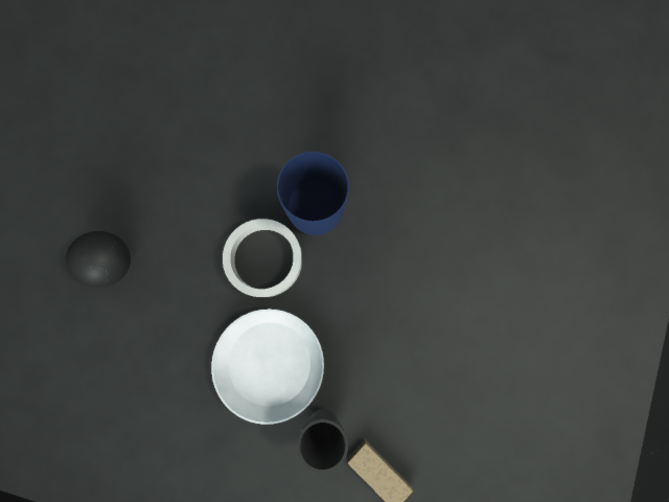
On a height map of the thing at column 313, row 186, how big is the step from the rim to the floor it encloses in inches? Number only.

3.8

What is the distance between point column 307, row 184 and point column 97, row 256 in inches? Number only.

10.1

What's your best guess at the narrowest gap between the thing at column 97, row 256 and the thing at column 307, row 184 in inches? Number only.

7.5

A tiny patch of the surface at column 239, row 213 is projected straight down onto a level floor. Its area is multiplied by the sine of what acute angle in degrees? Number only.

90

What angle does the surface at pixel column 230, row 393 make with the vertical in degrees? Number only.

47

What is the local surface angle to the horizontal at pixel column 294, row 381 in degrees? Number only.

0

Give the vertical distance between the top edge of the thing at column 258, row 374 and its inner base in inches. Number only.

0.6

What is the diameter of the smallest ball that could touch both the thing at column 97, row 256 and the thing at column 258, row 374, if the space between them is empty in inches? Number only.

5.3

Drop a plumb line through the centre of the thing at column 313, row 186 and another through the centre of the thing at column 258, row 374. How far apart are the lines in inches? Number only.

7.9

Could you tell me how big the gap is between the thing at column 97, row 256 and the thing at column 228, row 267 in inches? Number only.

4.3

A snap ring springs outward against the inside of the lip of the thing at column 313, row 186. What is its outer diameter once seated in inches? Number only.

2.9

